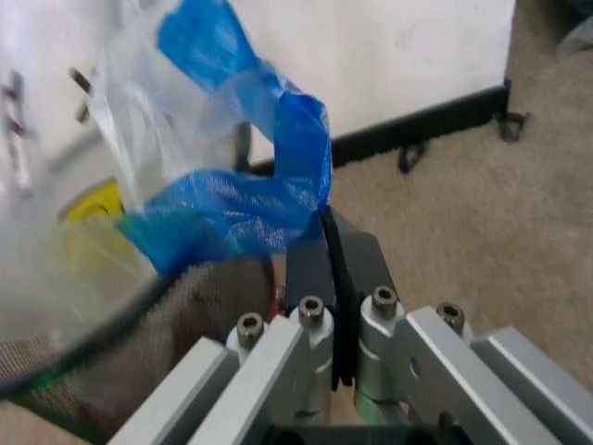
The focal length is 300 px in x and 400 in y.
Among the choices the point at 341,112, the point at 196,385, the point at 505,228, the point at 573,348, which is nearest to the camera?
the point at 196,385

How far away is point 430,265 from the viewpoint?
43.8 cm

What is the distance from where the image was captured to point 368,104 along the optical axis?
0.55 meters

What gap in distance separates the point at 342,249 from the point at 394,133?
0.51m

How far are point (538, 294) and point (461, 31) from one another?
1.070 feet

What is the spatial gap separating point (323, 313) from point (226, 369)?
30 mm

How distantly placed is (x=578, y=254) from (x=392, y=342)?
0.46m

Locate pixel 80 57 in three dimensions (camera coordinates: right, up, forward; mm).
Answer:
(-293, 172, 409)

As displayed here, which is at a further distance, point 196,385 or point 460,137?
point 460,137

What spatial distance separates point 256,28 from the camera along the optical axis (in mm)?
473

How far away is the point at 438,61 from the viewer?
0.51 metres

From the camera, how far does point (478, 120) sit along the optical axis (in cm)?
56.3

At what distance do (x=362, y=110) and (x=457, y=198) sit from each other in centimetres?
19.8

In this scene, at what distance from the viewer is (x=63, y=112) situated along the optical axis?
1.751 ft

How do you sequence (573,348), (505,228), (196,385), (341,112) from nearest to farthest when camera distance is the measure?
(196,385) < (573,348) < (505,228) < (341,112)

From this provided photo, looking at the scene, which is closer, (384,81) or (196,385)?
(196,385)

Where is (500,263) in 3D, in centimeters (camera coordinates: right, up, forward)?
(28.5, -4.0, 40.9)

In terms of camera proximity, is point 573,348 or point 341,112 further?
point 341,112

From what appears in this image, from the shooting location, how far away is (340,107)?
1.792 feet

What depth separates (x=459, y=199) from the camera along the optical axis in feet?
1.60

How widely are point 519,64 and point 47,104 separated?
36.59 inches

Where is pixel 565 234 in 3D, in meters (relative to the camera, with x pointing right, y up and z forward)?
(0.371, -0.009, 0.405)

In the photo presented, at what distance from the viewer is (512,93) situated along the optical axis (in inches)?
23.39
